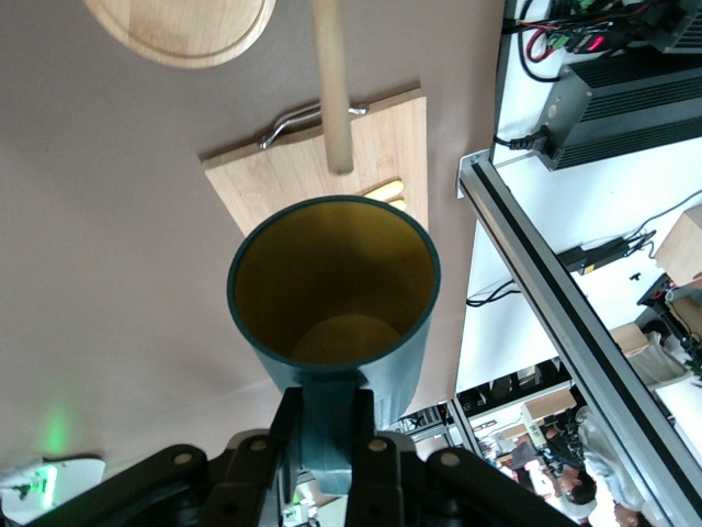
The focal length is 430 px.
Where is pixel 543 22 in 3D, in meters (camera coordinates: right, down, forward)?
(0.184, -0.239, 0.410)

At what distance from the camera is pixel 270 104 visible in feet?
1.333

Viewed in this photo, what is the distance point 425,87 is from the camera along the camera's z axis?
1.453ft

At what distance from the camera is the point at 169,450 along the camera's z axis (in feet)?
0.367

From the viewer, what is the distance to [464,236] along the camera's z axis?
0.705 metres

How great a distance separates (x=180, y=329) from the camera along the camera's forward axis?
674mm

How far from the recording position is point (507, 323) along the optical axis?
112.8 centimetres

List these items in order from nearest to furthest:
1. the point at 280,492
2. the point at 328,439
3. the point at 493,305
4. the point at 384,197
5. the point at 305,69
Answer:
the point at 280,492 < the point at 328,439 < the point at 305,69 < the point at 384,197 < the point at 493,305

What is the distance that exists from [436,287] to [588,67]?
467 millimetres

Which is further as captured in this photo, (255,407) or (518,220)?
(255,407)

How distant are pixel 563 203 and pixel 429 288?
0.659 metres

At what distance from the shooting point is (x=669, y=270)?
102.9 centimetres

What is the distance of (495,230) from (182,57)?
371 millimetres

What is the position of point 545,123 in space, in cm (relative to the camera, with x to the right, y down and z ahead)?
(24.3, -18.4, 53.8)

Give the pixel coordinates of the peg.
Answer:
(332, 81)

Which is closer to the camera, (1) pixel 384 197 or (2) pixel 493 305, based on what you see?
(1) pixel 384 197

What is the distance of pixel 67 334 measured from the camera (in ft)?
1.949

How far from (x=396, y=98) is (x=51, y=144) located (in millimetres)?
324
